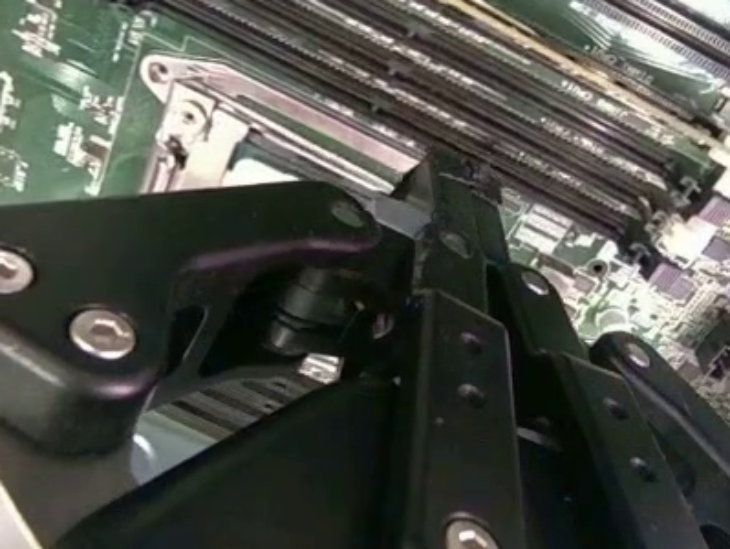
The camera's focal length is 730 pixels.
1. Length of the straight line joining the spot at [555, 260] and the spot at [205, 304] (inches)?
4.9
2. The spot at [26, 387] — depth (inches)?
2.6
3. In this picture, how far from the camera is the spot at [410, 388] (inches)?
3.2
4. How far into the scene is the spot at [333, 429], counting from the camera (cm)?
7.9
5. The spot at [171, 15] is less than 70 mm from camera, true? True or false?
false
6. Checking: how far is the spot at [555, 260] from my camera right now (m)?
0.194
